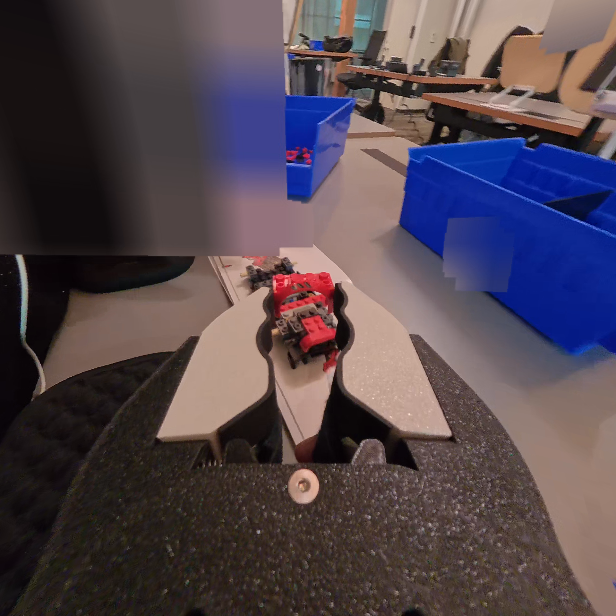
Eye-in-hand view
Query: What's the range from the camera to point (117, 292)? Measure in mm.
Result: 268 millimetres.
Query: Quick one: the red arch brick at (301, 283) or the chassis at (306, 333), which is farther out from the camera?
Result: The chassis.
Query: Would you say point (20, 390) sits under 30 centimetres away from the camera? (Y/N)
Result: Y.
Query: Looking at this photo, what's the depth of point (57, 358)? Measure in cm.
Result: 21.1 centimetres.
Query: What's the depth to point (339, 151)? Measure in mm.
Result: 551 millimetres.
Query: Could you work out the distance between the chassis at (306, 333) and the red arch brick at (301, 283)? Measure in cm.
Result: 7.7 centimetres.
